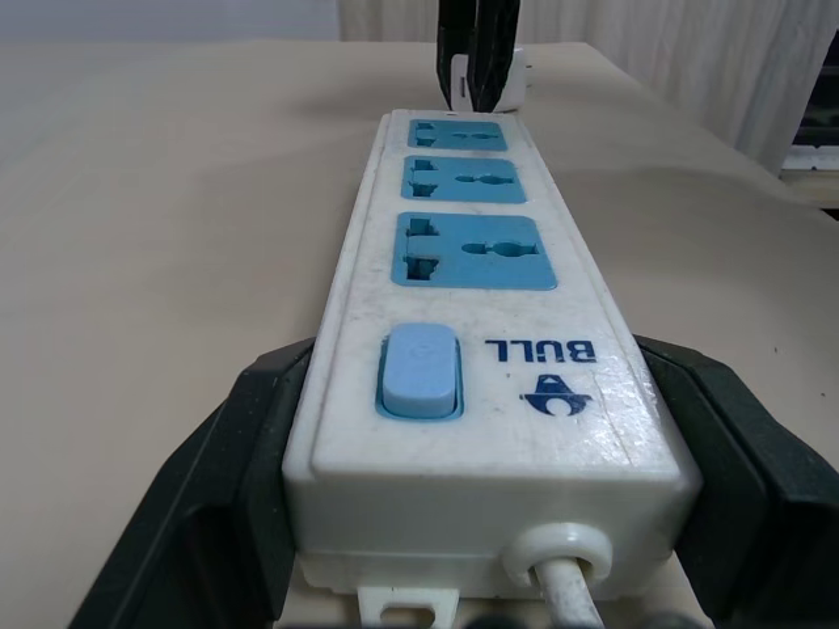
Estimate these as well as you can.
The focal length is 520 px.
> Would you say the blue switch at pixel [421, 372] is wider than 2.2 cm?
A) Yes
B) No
B
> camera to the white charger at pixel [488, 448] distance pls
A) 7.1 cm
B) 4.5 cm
A
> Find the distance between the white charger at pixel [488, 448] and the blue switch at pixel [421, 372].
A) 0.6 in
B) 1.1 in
A
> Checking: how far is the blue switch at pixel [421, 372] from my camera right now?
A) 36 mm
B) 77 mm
B
